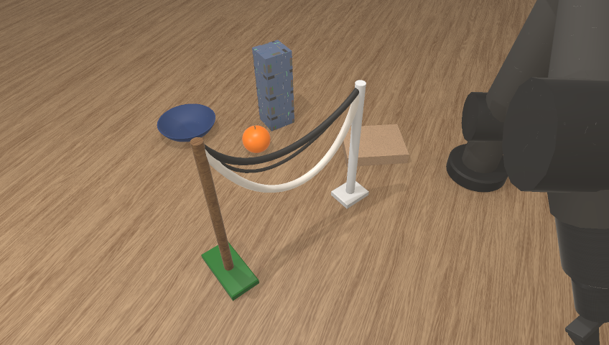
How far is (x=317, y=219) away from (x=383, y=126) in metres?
0.318

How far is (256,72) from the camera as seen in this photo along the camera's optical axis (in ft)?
3.193

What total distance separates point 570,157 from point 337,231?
0.537 meters

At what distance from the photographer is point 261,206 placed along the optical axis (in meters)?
0.864

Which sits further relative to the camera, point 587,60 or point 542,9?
point 542,9

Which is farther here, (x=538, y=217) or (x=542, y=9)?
(x=538, y=217)

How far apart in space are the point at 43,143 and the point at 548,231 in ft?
3.861

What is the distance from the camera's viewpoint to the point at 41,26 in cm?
150.3

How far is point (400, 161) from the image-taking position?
948mm

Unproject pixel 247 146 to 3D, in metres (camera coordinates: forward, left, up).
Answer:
(0.954, 0.134, 0.062)

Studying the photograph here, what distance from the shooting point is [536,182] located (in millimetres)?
336

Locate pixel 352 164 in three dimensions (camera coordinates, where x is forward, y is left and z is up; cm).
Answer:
(80.6, -9.6, 1.6)

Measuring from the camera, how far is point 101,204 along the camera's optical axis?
874 mm

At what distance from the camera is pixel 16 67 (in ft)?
4.231

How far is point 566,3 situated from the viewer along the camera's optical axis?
1.433 feet

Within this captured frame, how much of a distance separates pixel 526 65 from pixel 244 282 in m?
0.595

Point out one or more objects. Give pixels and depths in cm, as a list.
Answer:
- box (274, 84): 95.8 cm
- bowl (186, 122): 106.9 cm

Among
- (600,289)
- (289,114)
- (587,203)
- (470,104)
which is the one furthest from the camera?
(289,114)
